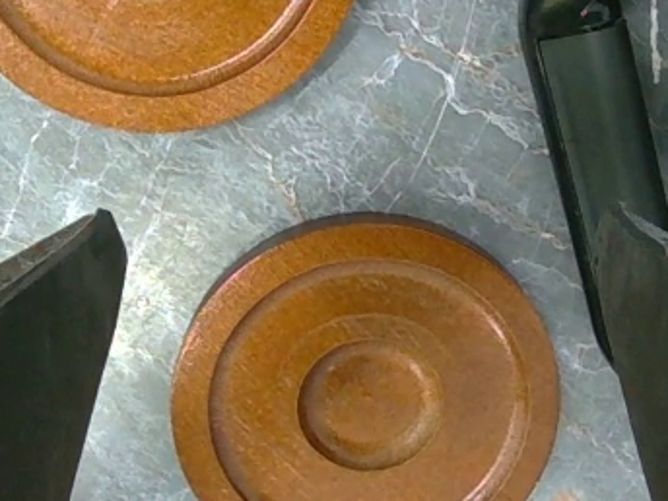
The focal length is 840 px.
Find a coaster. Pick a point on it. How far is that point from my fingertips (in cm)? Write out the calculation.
Where the fingertips would meet: pixel (357, 231), depth ≈ 15.0 cm
Coaster: pixel (367, 375), depth ≈ 23.8 cm
Forward = object depth - fingertip depth = 23.8 - 15.0 = 8.8 cm
Right of the fingertips ≈ 0.2 cm
Down from the fingertips ≈ 5.1 cm
Distance = sqrt(forward^2 + right^2 + down^2) = sqrt(8.8^2 + 0.2^2 + 5.1^2) = 10.2 cm
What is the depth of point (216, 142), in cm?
23.0
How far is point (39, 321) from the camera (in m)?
0.110
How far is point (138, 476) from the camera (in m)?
0.246
